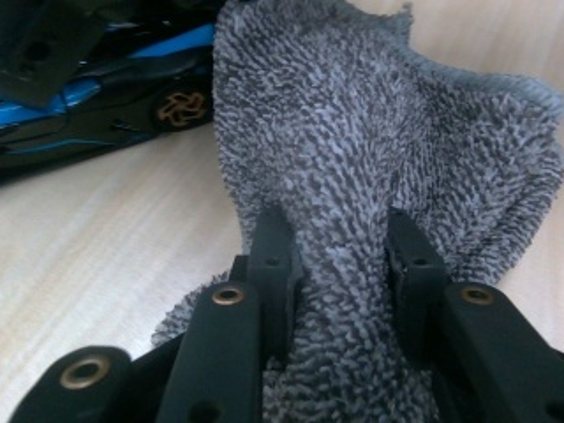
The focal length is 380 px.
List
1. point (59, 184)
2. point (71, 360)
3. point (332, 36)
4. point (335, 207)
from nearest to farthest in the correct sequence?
1. point (71, 360)
2. point (335, 207)
3. point (332, 36)
4. point (59, 184)

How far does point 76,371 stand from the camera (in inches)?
2.26

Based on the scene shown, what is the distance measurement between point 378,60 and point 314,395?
0.277ft

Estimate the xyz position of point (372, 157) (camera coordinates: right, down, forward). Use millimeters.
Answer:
(21, -13, 89)

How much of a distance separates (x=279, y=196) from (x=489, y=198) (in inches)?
2.09

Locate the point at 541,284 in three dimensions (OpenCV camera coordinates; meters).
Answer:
(0.094, 0.026, 0.134)

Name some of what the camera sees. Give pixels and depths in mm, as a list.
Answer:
- wheel (184, 106): 133 mm
- grey cloth (379, 133): 92 mm

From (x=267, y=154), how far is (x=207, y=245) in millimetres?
44

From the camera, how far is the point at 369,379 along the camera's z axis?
7.2 centimetres

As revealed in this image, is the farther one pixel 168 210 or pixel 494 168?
pixel 168 210

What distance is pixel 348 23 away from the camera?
113 mm

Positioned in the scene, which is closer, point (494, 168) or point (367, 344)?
point (367, 344)

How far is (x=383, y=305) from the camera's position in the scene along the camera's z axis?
78 mm

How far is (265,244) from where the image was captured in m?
0.082

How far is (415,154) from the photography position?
0.099 metres

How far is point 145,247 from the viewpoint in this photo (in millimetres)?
123

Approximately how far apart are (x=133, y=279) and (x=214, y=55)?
71mm

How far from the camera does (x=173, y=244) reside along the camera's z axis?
12.5 centimetres
